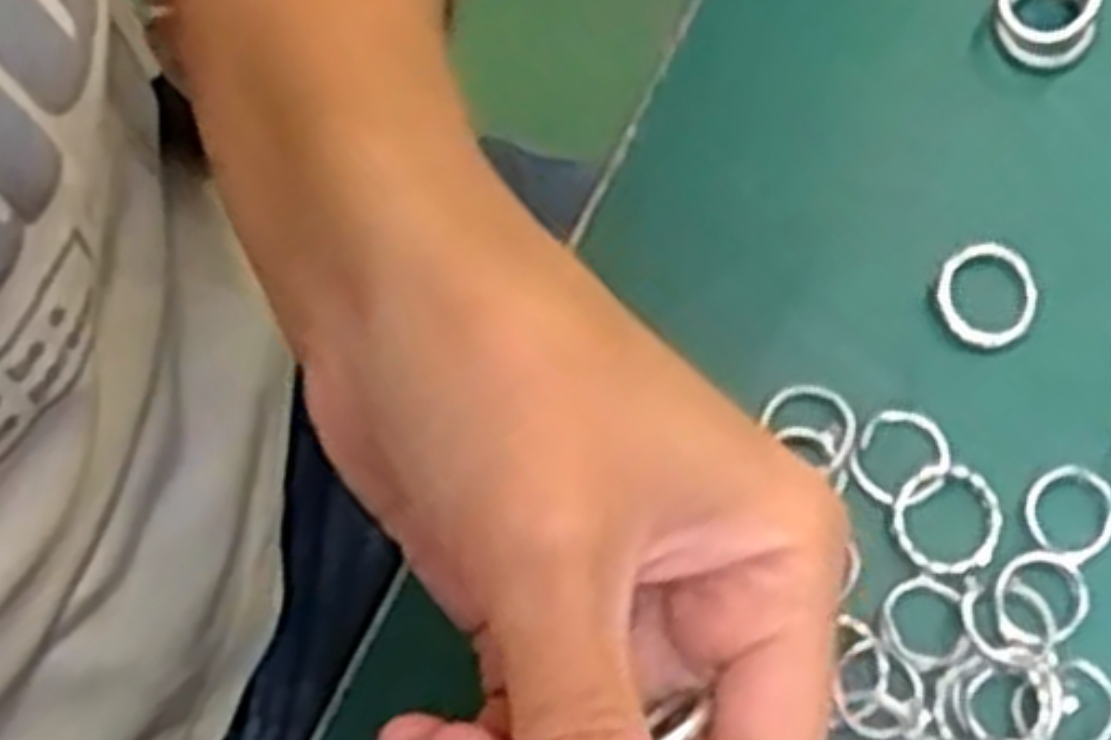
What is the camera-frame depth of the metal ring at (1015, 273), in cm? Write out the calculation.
Edges: (984, 241), (984, 352)
True span across the view ≈ 2.5 cm
Span in the image = 352 - 241 = 111 px
Focal length ≈ 1600 px
Depth = focal length × true span / span in the image = 1600 × 2.5 / 111 = 36.0 cm
